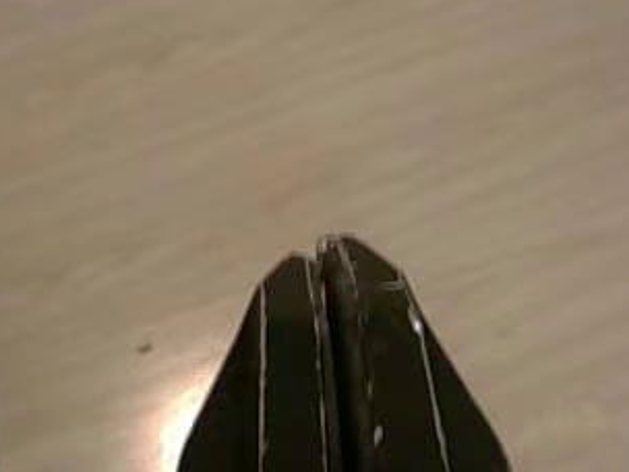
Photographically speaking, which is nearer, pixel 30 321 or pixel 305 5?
pixel 30 321

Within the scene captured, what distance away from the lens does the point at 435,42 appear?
90.2cm

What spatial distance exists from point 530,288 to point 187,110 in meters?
0.382

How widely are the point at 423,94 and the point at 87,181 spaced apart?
0.355 metres

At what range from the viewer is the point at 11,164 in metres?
0.817

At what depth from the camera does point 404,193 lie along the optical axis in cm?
84.3

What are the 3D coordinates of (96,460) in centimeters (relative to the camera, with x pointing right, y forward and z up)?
(-19.0, 72.8, -19.3)

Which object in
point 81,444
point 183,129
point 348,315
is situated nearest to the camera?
point 348,315

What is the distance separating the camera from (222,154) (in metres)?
0.840

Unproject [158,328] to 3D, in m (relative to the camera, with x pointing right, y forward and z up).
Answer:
(-0.146, 0.780, -0.084)

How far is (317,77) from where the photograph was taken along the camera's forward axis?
2.876 feet

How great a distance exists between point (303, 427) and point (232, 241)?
0.740 meters

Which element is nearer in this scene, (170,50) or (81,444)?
(81,444)

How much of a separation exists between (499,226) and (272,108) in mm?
257

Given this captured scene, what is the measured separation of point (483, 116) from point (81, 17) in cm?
43.7

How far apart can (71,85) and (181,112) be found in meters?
0.118

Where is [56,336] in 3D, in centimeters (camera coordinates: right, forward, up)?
(-23.8, 76.9, -9.2)

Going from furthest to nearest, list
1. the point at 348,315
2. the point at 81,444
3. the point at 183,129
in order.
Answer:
1. the point at 183,129
2. the point at 81,444
3. the point at 348,315

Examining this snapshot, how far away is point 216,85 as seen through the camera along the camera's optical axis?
86.4cm

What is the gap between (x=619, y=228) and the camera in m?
0.849

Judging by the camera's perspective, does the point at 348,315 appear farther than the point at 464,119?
No

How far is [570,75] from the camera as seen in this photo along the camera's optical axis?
35.47 inches

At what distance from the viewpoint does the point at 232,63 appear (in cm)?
87.4
